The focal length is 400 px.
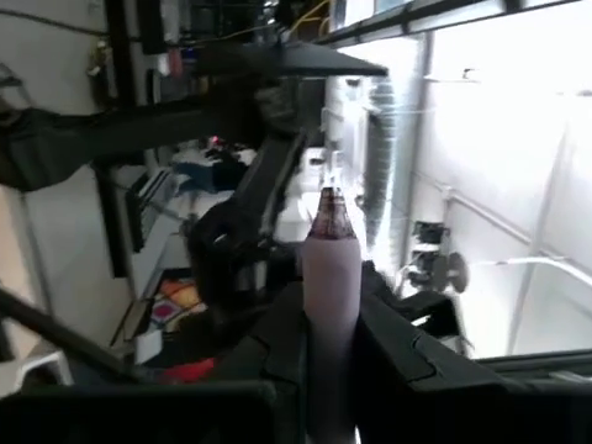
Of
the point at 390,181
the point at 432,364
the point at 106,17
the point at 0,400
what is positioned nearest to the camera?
the point at 0,400

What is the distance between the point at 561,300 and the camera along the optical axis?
2575 millimetres

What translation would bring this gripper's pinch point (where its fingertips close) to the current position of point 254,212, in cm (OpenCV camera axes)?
(-4.1, -2.8, 22.9)

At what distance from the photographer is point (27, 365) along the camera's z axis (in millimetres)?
385

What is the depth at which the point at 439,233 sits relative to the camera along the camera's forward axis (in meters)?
4.024

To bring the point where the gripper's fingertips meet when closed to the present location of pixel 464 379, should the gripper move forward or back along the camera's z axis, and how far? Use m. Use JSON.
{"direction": "back", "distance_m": 0.052}

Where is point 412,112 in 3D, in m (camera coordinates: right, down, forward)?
(1.232, -1.159, 4.295)

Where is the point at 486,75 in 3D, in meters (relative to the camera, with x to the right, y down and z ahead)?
(1.521, -1.169, 3.246)

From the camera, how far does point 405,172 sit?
14.957 ft

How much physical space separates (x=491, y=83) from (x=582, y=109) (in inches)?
36.67

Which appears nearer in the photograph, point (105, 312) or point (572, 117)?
point (572, 117)

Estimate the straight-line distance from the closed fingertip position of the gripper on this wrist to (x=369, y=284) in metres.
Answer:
0.191

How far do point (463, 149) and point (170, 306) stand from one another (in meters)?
3.209

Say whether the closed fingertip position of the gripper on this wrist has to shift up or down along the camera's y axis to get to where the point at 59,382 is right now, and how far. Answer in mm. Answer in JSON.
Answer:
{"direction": "down", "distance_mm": 163}

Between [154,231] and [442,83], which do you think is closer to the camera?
[154,231]

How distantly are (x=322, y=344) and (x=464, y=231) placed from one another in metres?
3.949

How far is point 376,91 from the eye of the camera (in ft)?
14.479

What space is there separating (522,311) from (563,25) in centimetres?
189.8

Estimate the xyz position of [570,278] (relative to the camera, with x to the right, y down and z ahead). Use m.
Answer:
(1.689, 0.347, 2.502)

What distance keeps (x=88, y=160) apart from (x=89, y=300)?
2.779 meters

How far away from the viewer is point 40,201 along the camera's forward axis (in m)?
2.190

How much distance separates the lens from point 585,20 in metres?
2.311

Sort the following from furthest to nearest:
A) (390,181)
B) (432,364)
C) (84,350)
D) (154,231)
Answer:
(390,181)
(154,231)
(84,350)
(432,364)

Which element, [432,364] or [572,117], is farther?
[572,117]

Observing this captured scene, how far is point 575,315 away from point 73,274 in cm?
319.6

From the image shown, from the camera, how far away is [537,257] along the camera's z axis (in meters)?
2.771

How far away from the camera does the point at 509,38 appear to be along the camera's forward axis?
2.947 metres
